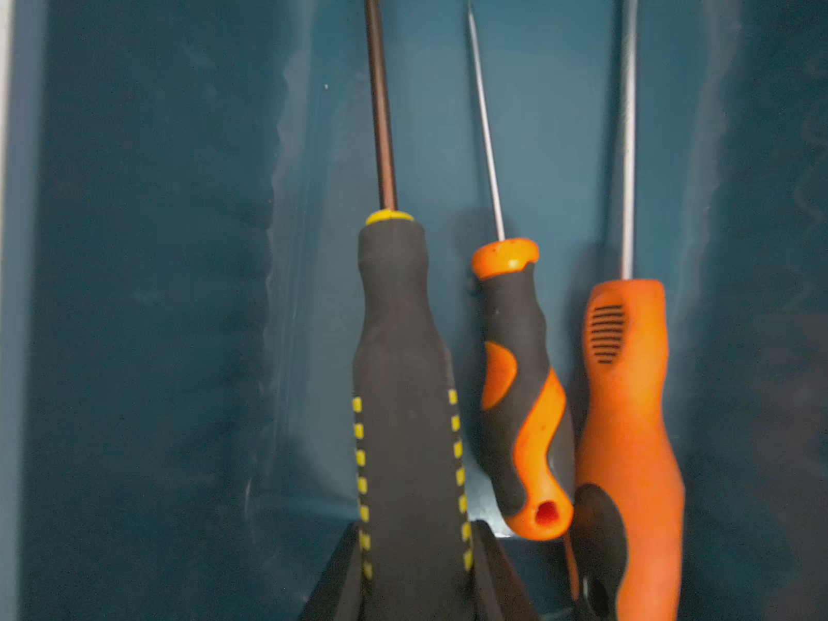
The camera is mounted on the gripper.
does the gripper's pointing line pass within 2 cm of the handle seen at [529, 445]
no

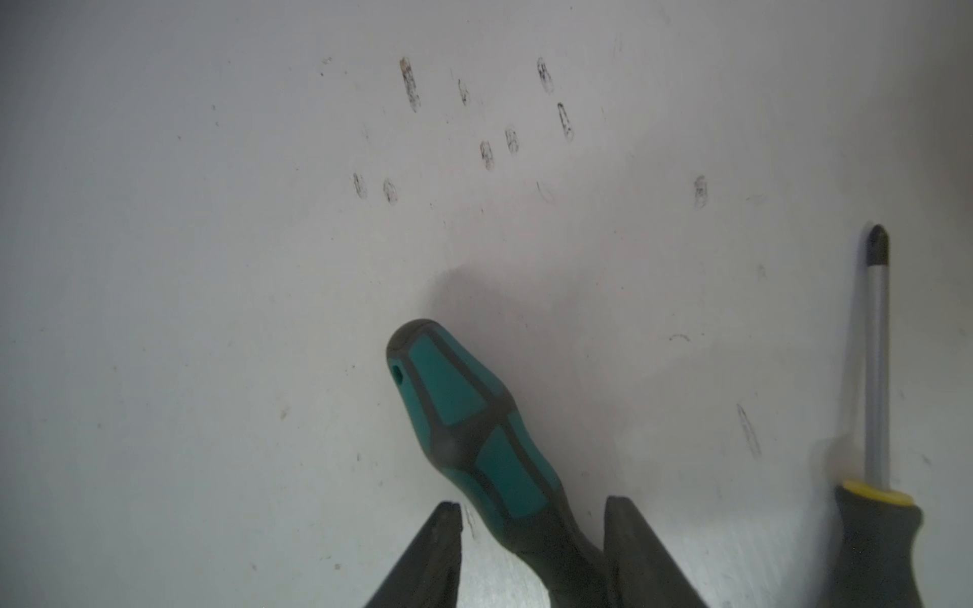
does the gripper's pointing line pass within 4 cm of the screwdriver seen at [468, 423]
yes

